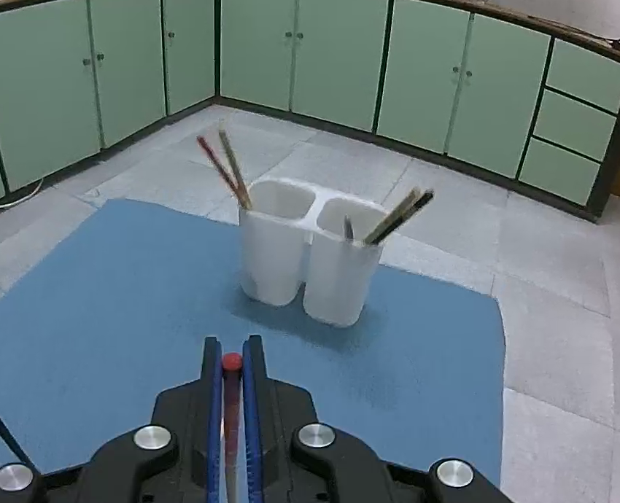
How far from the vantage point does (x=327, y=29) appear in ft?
6.490

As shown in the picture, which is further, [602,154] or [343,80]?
[343,80]

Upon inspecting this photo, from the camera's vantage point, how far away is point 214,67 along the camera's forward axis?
7.627 feet

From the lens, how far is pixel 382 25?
185.9 centimetres

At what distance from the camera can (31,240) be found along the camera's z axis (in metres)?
1.302

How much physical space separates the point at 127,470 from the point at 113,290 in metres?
0.469

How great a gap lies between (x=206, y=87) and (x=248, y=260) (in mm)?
2127

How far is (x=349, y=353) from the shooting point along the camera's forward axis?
0.468 metres

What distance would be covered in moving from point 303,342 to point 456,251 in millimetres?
1205

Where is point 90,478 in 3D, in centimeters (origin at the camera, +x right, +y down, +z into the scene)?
(-3.6, 4.0, 6.4)

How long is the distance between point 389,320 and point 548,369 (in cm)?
91.3

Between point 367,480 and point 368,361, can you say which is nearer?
point 367,480

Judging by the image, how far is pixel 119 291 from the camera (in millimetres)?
493

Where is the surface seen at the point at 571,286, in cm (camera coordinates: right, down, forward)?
(98.4, 13.7, 146.2)

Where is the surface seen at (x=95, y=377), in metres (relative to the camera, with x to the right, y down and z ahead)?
(-0.207, 0.128, 0.393)

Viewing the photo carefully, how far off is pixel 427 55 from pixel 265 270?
173.8 centimetres

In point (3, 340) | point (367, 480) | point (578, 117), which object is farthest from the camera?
point (578, 117)

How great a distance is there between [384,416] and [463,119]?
71.74 inches

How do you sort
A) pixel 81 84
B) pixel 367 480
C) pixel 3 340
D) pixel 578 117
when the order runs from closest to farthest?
1. pixel 367 480
2. pixel 3 340
3. pixel 81 84
4. pixel 578 117

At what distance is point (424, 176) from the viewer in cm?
198.3

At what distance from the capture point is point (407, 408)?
41.9 cm

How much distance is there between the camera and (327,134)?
2251 millimetres

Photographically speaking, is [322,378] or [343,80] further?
[343,80]
